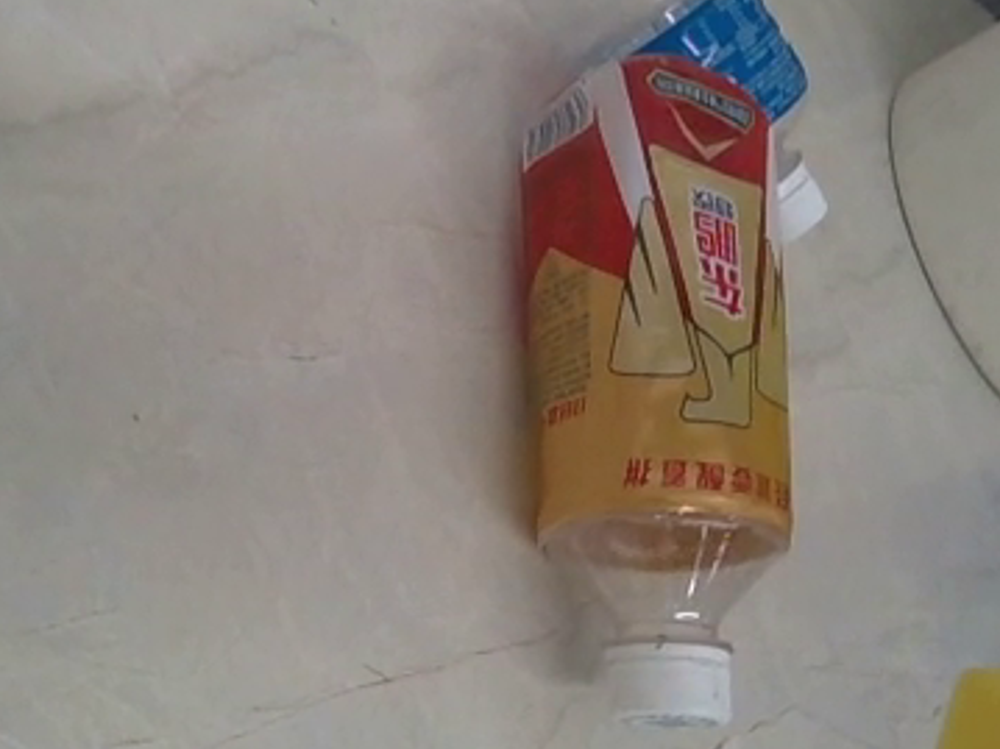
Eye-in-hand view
**Question:** Considering the gripper fingers open to 7.7 mm, is the white cap located at (667, 686) too wide to fit between them? Answer in JSON.
**Answer:** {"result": true}

**Question:** Right or left: which way would the white cap located at (667, 686) need to move to be horizontally centred in the frame? Answer in JSON.
**Answer:** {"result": "left"}

